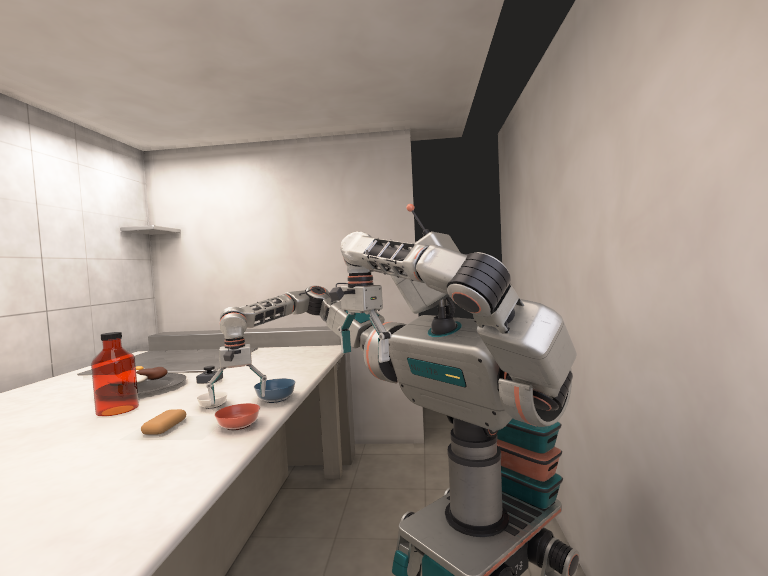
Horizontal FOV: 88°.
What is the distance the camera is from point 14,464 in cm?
111.8

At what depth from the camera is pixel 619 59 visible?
1.24 m

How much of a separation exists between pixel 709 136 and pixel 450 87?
1.63m

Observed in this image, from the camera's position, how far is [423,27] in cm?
167.1

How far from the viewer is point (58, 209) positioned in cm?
235.6

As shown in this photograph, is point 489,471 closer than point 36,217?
Yes

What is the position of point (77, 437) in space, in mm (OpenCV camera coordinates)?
(-992, 484, 1290)

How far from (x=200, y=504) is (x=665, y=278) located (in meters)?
1.26

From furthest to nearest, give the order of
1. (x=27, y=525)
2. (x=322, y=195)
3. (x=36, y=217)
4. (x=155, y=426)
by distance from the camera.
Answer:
(x=322, y=195) > (x=36, y=217) > (x=155, y=426) > (x=27, y=525)

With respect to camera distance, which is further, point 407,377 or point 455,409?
point 407,377

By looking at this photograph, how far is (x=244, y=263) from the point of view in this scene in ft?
10.12

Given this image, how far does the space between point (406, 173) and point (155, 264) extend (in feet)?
6.87

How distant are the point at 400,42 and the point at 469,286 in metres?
1.53

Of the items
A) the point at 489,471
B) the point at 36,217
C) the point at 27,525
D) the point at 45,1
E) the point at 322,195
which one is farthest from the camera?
the point at 322,195

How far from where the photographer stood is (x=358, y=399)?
10.047 feet

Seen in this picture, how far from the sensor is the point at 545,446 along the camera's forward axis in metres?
1.25

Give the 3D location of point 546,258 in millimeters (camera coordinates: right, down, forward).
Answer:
(834, -151, 2043)

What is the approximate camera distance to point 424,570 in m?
1.18

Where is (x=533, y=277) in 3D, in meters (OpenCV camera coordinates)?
(0.862, -0.061, 2.298)

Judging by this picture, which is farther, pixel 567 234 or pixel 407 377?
pixel 567 234

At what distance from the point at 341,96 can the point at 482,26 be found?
2.967ft

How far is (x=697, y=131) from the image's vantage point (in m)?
0.91

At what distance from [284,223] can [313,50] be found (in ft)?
4.70
